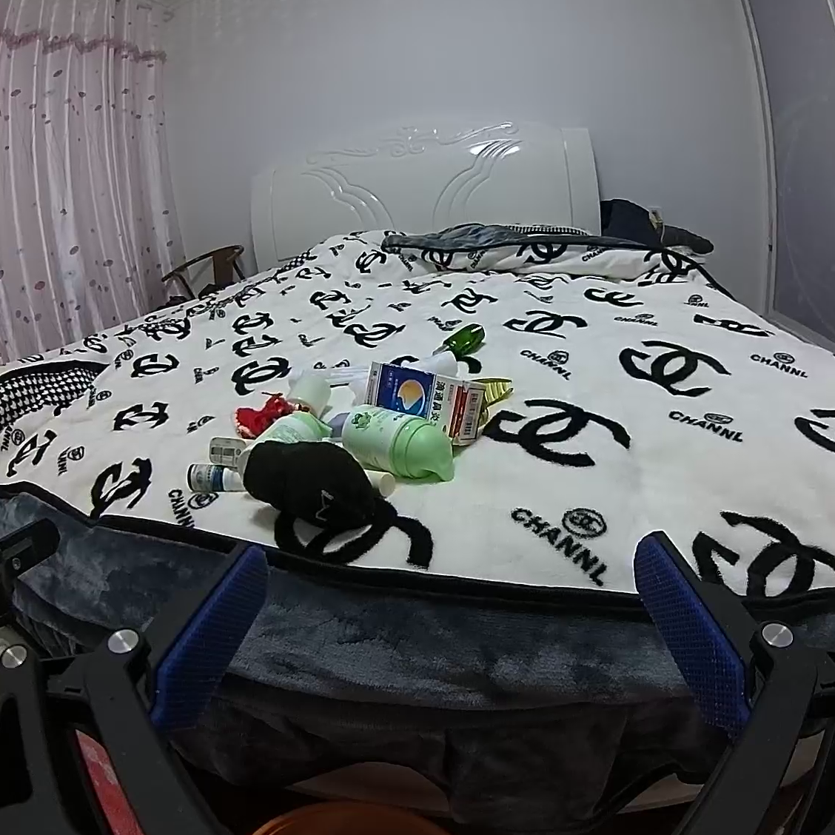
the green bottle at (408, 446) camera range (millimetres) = 331
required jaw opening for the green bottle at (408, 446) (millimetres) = 45
